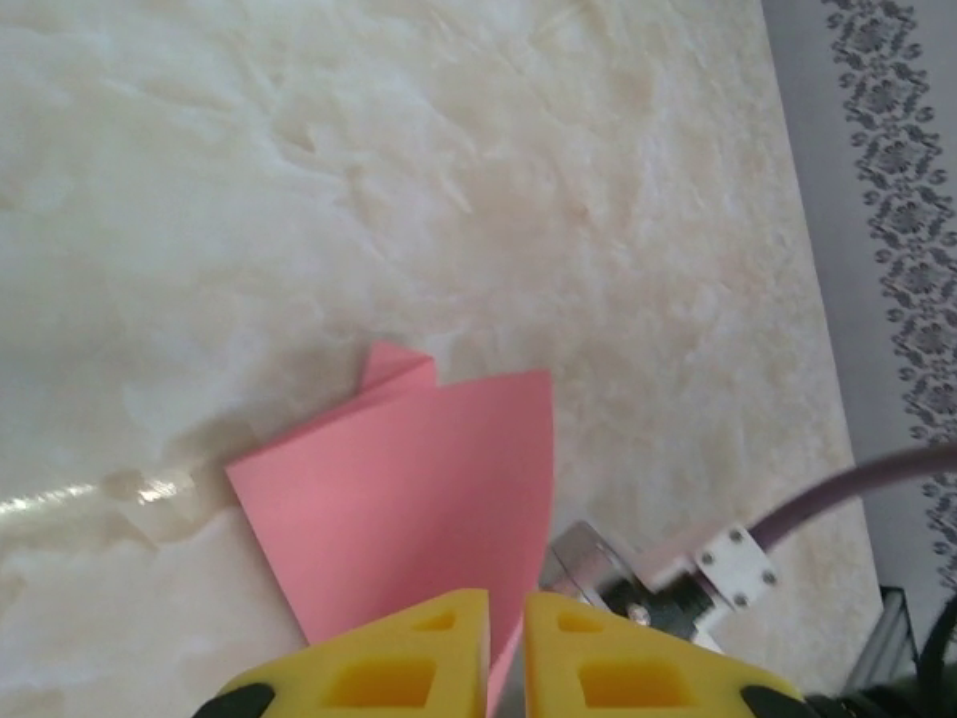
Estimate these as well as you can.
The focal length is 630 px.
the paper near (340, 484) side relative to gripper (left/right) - Left
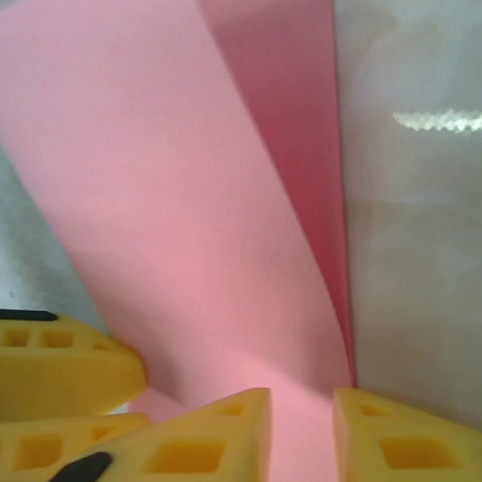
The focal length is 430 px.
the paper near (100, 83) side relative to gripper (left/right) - Left
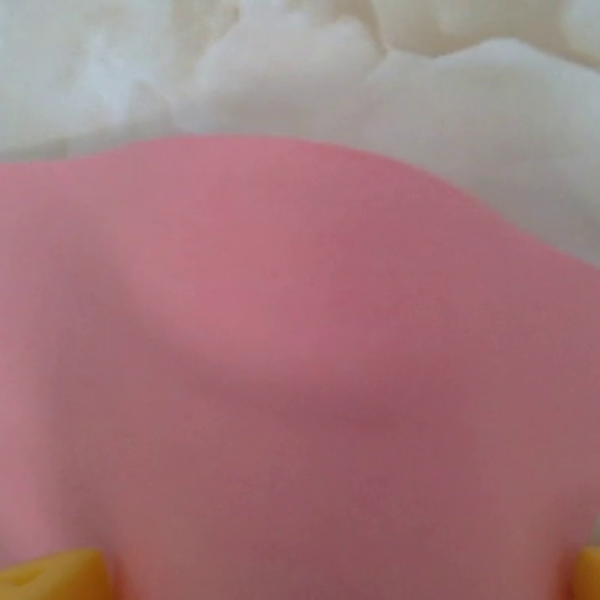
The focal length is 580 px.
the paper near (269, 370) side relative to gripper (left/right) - Left
